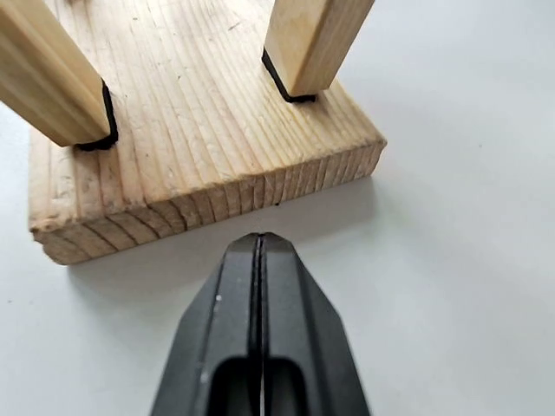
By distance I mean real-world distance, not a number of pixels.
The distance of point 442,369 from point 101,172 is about 6 in.
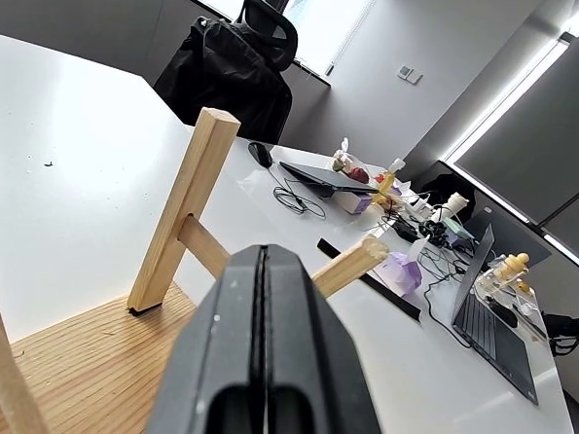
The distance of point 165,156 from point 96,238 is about 11 in.
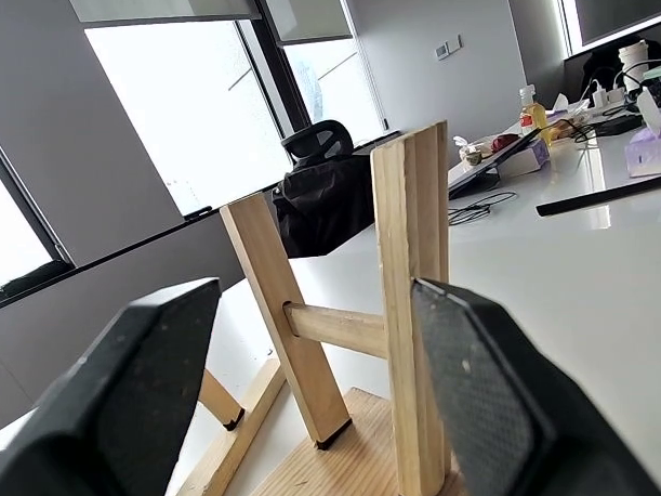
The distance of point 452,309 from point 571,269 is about 17 in.
